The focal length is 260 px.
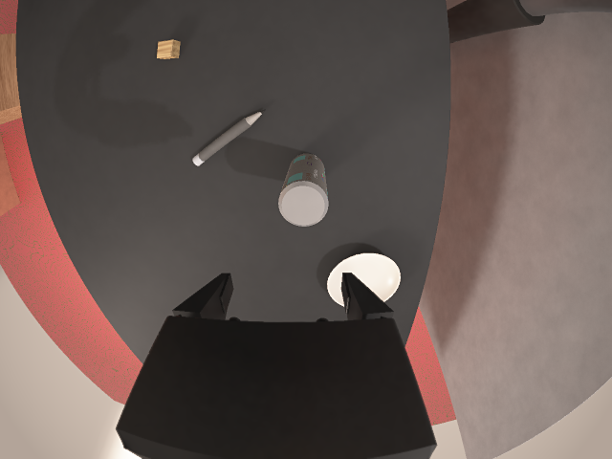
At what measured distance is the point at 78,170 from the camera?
0.383 m

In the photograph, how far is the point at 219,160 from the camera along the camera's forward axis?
1.241 ft

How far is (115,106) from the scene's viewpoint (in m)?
0.325

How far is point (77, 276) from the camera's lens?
1.593 m

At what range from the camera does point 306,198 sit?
26.2 centimetres

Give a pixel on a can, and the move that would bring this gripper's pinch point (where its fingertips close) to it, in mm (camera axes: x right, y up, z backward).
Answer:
(304, 191), offset (10, 69, -111)

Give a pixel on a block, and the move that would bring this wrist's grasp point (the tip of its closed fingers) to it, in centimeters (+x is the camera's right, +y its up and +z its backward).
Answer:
(168,49), offset (-18.4, 28.7, -11.8)

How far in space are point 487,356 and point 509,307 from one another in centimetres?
19.3

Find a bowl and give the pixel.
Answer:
[368, 273]

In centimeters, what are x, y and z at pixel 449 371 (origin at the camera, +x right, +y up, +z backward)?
(57.5, -56.7, -80.6)

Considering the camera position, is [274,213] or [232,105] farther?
[274,213]

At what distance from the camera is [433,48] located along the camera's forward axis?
27.7 cm

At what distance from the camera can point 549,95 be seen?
303mm

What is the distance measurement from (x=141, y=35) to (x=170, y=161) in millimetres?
228

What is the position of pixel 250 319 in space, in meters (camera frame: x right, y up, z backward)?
(-0.129, -0.209, -0.560)

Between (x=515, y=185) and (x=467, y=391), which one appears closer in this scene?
(x=515, y=185)

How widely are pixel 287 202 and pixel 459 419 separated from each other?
3.344ft

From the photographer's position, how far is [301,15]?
0.268 meters

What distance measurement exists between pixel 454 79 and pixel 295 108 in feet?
2.341

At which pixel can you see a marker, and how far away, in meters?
[226,138], 0.345 meters

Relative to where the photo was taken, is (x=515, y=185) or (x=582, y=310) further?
(x=515, y=185)
